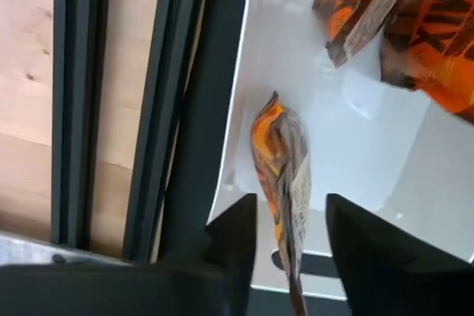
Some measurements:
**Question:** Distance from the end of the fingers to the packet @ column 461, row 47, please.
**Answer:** 95 millimeters

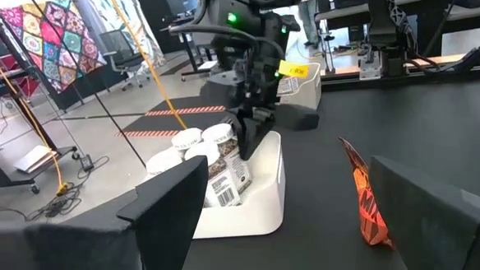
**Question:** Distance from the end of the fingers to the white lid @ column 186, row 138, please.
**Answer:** 298 millimeters

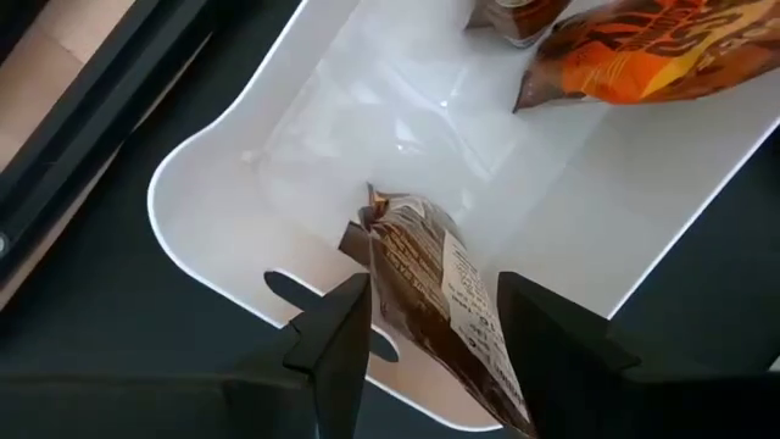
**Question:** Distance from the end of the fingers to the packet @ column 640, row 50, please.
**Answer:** 91 millimeters

